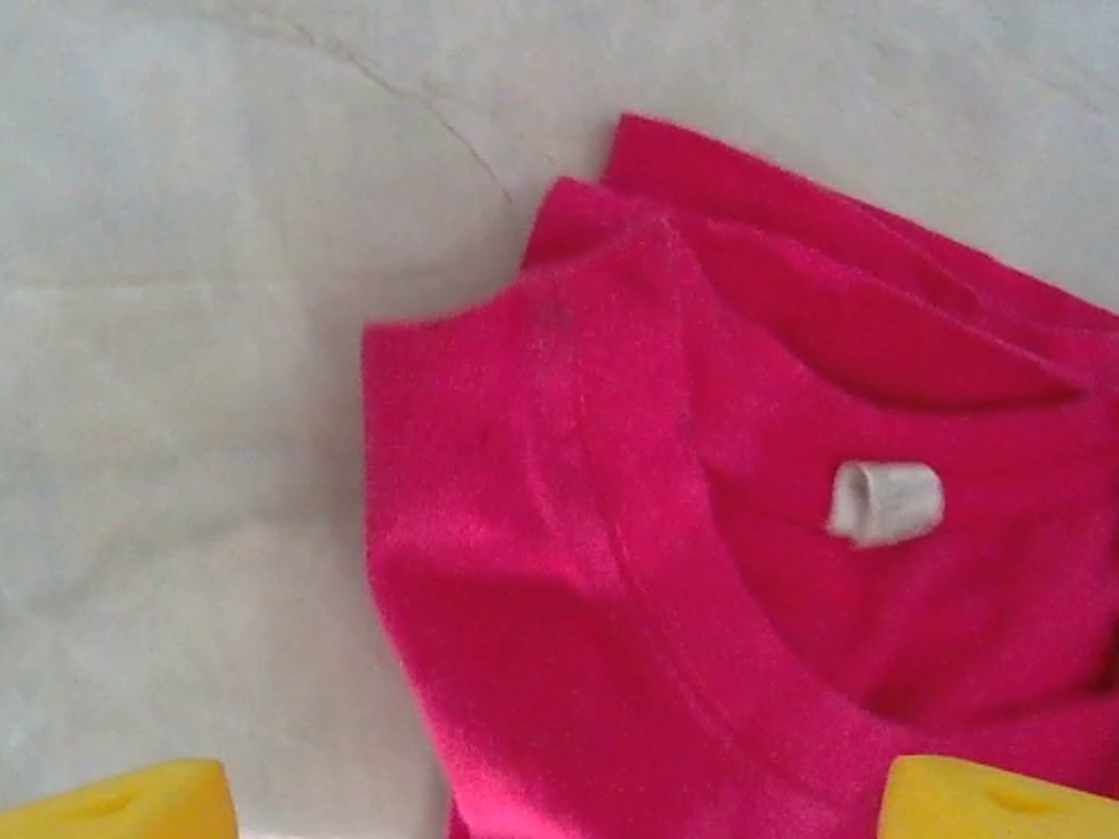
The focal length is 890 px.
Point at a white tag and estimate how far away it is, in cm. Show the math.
Pixel: (885, 503)
Edges: (886, 462), (886, 543)
Span in pixels = 543 - 462 = 81 px
Actual span: about 1.8 cm
Depth = focal length * actual span / span in pixels = 890 * 1.8 / 81 = 19.8 cm
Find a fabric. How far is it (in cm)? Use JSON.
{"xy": [677, 670], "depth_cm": 16.9}
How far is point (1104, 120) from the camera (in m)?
0.232
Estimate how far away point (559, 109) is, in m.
0.173
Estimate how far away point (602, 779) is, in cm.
16.6
